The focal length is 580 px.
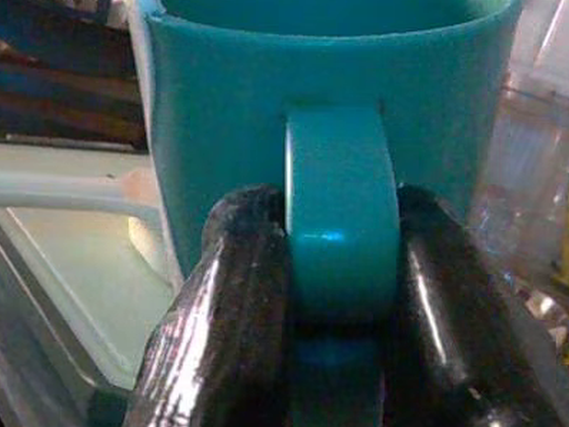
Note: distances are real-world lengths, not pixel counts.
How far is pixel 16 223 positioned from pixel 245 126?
1.133ft

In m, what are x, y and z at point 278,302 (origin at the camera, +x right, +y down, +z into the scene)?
(-0.001, 0.010, 0.064)

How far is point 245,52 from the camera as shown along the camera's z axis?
0.298 feet

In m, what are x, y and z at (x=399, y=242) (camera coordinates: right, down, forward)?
(0.014, 0.004, 0.072)

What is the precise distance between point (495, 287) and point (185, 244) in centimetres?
7.8

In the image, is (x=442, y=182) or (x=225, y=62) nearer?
(x=225, y=62)

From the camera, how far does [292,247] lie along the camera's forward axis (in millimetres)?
71

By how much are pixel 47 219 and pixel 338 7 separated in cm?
31.6

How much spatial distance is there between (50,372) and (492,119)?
258 millimetres

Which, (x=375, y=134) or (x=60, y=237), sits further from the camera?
(x=60, y=237)

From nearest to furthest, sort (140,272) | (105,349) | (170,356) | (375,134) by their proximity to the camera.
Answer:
(170,356) → (375,134) → (105,349) → (140,272)

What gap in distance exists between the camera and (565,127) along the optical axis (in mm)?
701

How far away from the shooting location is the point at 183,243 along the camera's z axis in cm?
12.9

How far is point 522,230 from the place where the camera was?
70.1cm

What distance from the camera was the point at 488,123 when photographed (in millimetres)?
120

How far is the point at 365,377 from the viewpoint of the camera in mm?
79

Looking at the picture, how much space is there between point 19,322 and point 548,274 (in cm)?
57.8

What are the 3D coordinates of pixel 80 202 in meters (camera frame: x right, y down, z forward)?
(-0.120, -0.007, 0.339)

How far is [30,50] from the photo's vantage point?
103.2cm

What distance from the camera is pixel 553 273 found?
674mm

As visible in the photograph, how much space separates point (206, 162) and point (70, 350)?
0.703 ft

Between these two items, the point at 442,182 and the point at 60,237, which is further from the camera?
the point at 60,237

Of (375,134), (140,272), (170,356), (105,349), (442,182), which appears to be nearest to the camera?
(170,356)
